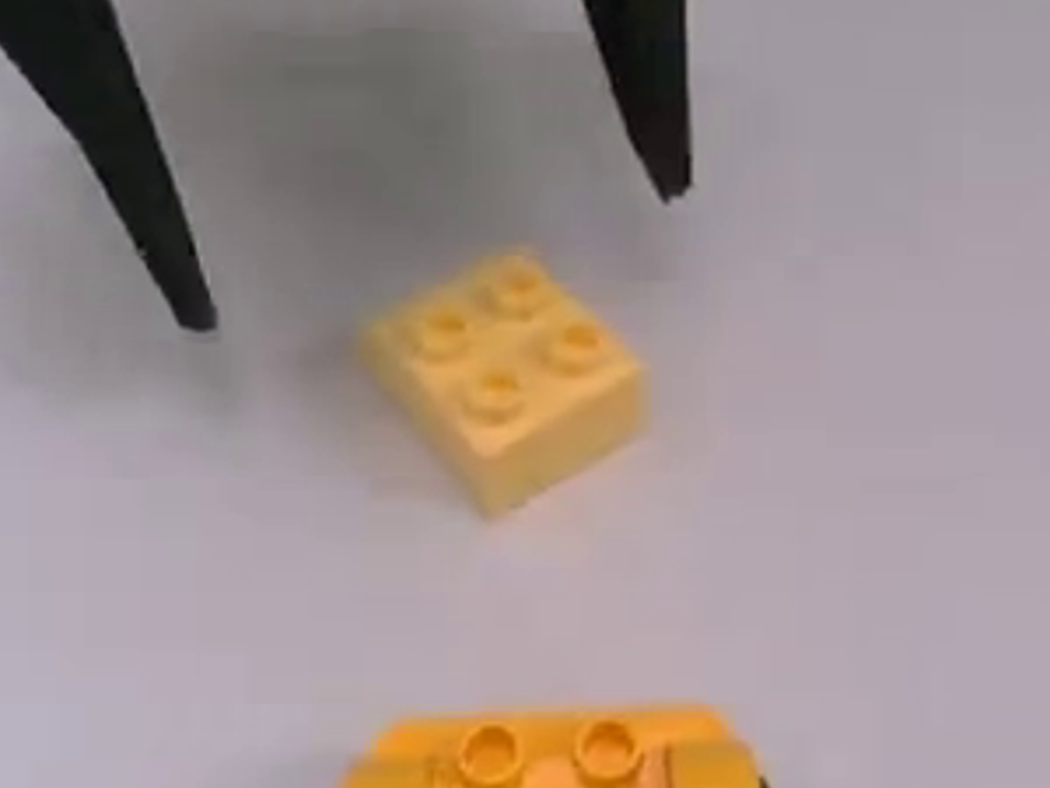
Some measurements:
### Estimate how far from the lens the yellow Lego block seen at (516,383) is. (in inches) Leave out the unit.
9.1

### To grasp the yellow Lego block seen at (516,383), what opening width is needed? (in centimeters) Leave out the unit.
3.5

